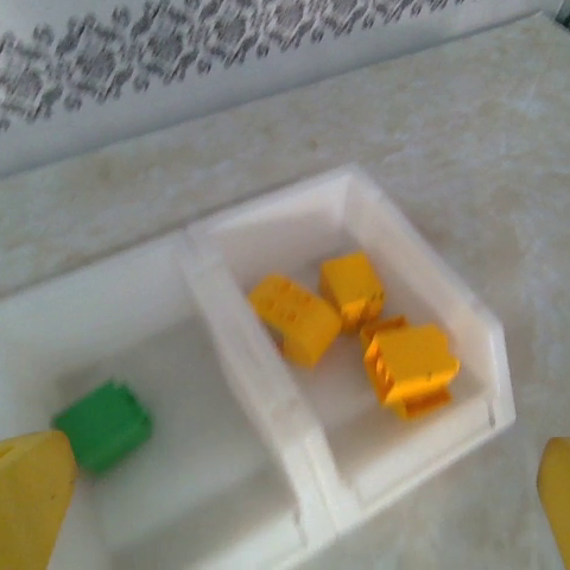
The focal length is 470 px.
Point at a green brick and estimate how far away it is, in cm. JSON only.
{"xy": [103, 424], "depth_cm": 25.4}
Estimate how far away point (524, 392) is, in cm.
30.6
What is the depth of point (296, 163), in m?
0.418
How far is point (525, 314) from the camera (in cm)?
33.8
